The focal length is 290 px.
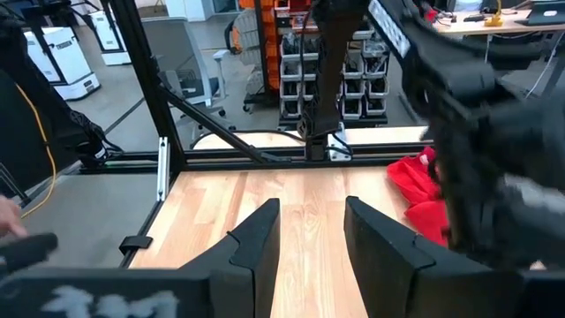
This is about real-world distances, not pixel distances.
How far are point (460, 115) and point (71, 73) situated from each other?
169.71 inches

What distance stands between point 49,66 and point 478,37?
447.4 centimetres

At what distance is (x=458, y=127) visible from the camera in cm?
26.5

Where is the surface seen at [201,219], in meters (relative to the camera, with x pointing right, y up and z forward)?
(-0.175, -0.125, 0.609)

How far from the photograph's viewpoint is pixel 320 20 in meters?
0.43

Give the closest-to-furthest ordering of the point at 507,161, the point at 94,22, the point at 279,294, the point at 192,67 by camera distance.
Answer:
the point at 507,161
the point at 279,294
the point at 192,67
the point at 94,22

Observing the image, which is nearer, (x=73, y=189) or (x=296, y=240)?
(x=296, y=240)

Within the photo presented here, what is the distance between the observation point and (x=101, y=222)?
1754 mm

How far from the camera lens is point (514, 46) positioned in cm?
247.0

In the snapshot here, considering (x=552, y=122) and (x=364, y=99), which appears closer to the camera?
(x=552, y=122)

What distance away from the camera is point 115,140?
2.75m

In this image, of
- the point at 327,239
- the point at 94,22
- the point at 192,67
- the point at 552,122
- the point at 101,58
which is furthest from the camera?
the point at 101,58

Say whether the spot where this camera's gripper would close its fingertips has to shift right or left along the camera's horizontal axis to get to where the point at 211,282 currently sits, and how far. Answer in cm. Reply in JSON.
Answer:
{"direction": "left", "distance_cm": 2.0}

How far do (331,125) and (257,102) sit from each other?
90.36 inches

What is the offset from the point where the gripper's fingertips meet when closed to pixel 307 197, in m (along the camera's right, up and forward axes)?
(0.043, -0.064, 0.532)

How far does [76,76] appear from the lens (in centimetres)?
350.6

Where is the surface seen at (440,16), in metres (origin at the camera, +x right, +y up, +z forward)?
(1.310, 1.201, 2.356)

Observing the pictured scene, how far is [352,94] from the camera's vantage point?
2.31 m

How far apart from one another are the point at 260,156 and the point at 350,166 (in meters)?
0.22

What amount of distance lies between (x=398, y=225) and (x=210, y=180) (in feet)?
2.20

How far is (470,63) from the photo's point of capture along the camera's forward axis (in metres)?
0.29

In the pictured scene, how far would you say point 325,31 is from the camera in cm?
44.1

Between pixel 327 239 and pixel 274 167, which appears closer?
pixel 327 239

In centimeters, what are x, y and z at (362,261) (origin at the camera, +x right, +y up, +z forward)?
(2.4, -3.0, 8.5)

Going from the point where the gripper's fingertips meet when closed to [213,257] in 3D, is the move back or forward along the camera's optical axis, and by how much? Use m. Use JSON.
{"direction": "back", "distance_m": 0.047}

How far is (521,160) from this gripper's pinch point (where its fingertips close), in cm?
20.9

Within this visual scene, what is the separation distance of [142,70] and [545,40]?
10.849 feet
